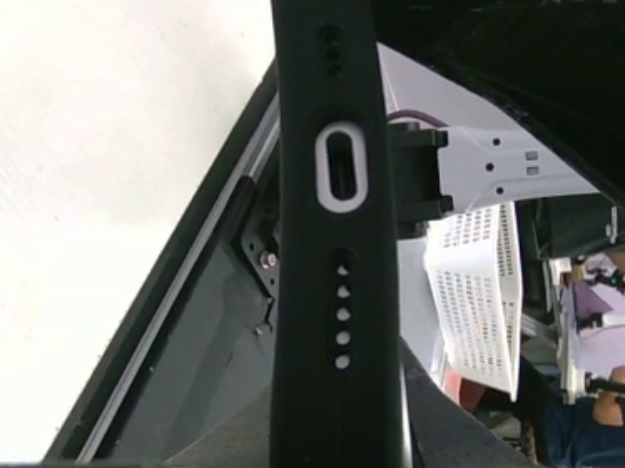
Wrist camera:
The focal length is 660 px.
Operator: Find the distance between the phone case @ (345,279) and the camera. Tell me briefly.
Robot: Around 67 millimetres.
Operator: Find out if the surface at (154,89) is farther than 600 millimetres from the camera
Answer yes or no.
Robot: no
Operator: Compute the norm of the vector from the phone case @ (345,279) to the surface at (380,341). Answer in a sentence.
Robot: My estimate is 7 millimetres.
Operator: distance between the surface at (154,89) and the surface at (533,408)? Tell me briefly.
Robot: Approximately 3044 millimetres.
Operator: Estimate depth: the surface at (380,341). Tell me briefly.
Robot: About 65 millimetres.
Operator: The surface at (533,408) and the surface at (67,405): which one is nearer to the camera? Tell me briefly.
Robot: The surface at (67,405), it seems.
